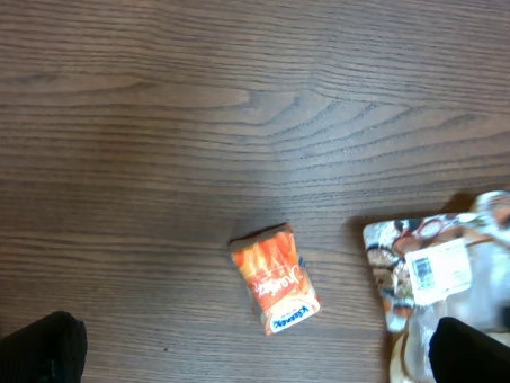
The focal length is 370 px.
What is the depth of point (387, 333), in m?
0.33
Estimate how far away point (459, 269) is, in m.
0.29
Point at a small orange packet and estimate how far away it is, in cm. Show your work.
Position in the image: (265, 254)
Opposite edges: (259, 233), (292, 324)
Span in pixels = √((292 − 259)² + (324 − 233)²) = 97 px
Actual span ≈ 7.5 cm
Distance = focal length × actual span / span in pixels = 370 × 7.5 / 97 = 28.6 cm
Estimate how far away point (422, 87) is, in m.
0.30
